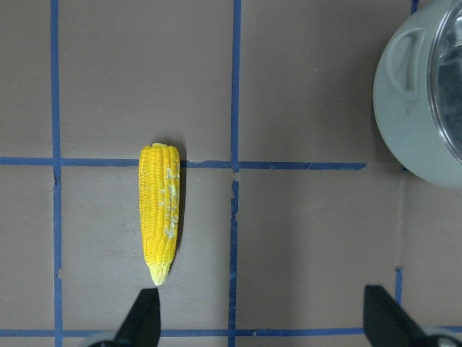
Q: Is the fingertip distance to the pot near (422, 101) shorter than 20 centimetres?
A: No.
